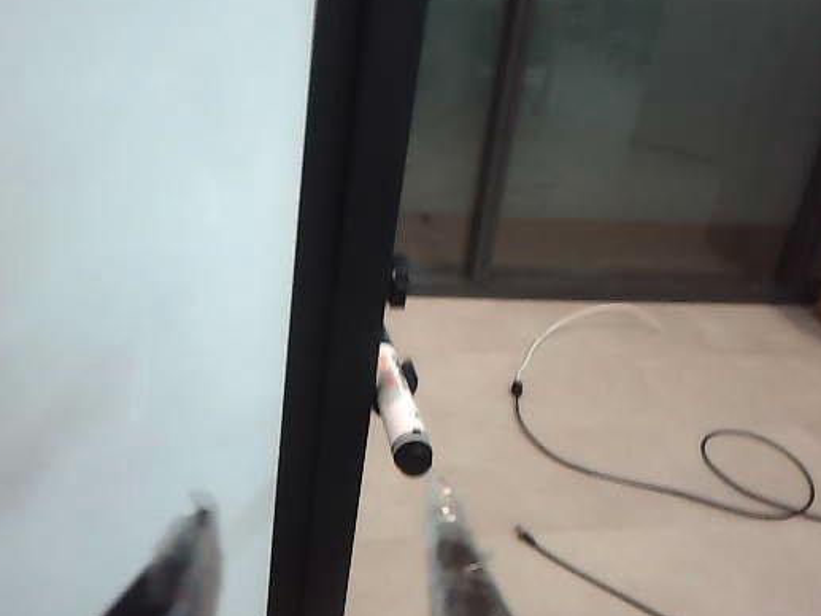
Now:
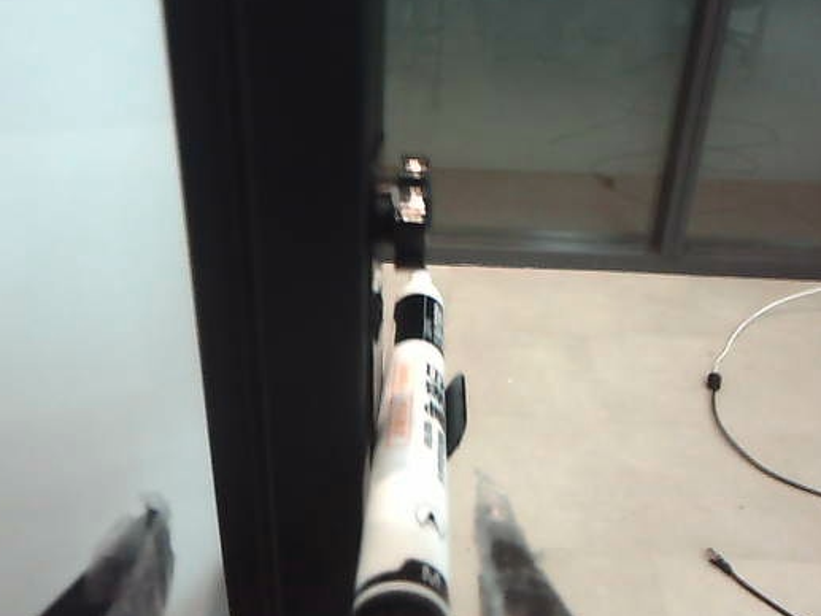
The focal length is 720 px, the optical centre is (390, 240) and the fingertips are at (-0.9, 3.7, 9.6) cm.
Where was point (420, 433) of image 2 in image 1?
[400, 382]
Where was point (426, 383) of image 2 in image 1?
[395, 362]
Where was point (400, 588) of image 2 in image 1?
[414, 439]
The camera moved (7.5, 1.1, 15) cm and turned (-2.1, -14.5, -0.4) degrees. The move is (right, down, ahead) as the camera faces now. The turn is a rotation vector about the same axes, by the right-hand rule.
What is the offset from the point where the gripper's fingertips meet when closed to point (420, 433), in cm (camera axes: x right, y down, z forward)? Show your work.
In image 1: (400, 382)
Lens distortion: small
Without the rotation = (400, 382) rotated by (2.1, 14.5, 0.4) degrees = (585, 360)
Disparity in x = 585 - 420 = 165 px
Pixels from centre = 585 - 390 = 195 px
Depth = (focal length × move right - pixels from centre × move ahead) / disparity = (720 × 7.5 - 195 × 15) / 165 = (5400 - 2925) / 165 = 2475 / 165 = 15.0 cm
Right of the camera = (x - centre x) × depth / focal length = (420 - 390) × 15.0 / 720 = 0.6 cm
Down from the camera = (y - centre y) × depth / focal length = (433 - 240) × 15.0 / 720 = 4.0 cm
Offset = (right, down, depth) - fingertips = (0.6, 4.0, 15.0) - (-0.9, 3.7, 9.6) = (1.5, 0.3, 5.4) cm
Is that point where the fingertips would close? no
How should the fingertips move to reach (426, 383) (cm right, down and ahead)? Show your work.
In image 1: (395, 362)
Lens distortion: small
Without the rotation = (395, 362) rotated by (2.1, 14.5, 0.4) degrees = (580, 339)
Disparity in x = 580 - 426 = 154 px
Pixels from centre = 580 - 390 = 190 px
Depth = (focal length × move right - pixels from centre × move ahead) / disparity = (720 × 7.5 - 190 × 15) / 154 = (5400 - 2850) / 154 = 2550 / 154 = 16.6 cm
Right of the camera = (x - centre x) × depth / focal length = (426 - 390) × 16.6 / 720 = 0.8 cm
Down from the camera = (y - centre y) × depth / focal length = (383 - 240) × 16.6 / 720 = 3.3 cm
Offset = (right, down, depth) - fingertips = (0.8, 3.3, 16.6) - (-0.9, 3.7, 9.6) = (1.7, -0.4, 7.0) cm
Is that point where the fingertips would close? no
